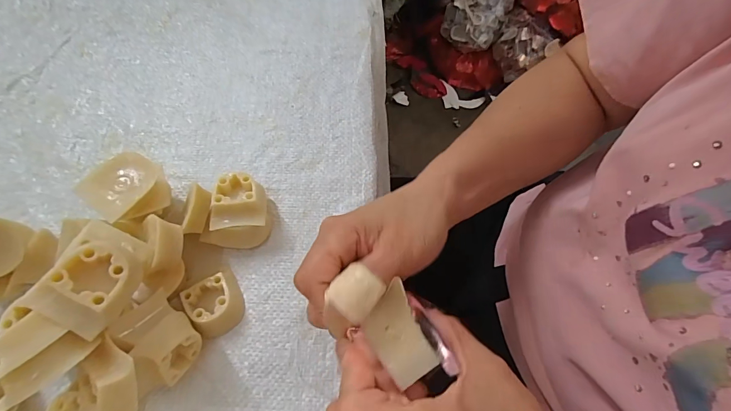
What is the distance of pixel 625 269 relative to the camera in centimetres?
22.3

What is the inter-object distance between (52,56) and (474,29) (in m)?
1.060

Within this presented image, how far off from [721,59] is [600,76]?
7.6 cm

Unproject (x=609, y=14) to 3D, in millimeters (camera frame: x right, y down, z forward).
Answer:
(164, -128, 253)

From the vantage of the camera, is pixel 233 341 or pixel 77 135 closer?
pixel 233 341

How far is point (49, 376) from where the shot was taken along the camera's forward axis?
0.602 feet

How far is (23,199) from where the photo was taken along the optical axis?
0.303 metres

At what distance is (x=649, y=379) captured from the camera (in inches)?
8.07

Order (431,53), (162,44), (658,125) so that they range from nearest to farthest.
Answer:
(658,125) < (162,44) < (431,53)

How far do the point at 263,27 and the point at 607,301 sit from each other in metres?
0.378

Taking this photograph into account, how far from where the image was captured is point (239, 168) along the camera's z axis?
31.7cm

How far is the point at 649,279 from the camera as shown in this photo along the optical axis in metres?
0.203

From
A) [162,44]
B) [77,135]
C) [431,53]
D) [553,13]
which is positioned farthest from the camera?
[431,53]

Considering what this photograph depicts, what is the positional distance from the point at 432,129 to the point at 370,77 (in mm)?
853

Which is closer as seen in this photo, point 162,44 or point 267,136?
point 267,136

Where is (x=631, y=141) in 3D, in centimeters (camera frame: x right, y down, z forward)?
(15.4, -3.7, 21.8)

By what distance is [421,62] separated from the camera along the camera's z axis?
1.272 meters

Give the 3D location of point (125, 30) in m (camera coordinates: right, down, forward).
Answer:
(-0.241, -0.176, 0.379)

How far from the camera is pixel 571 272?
10.03 inches

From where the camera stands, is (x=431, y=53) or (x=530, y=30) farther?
(x=431, y=53)

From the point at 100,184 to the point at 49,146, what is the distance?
0.400ft

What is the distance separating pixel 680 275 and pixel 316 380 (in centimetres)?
21.5

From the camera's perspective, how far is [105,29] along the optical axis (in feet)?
1.247
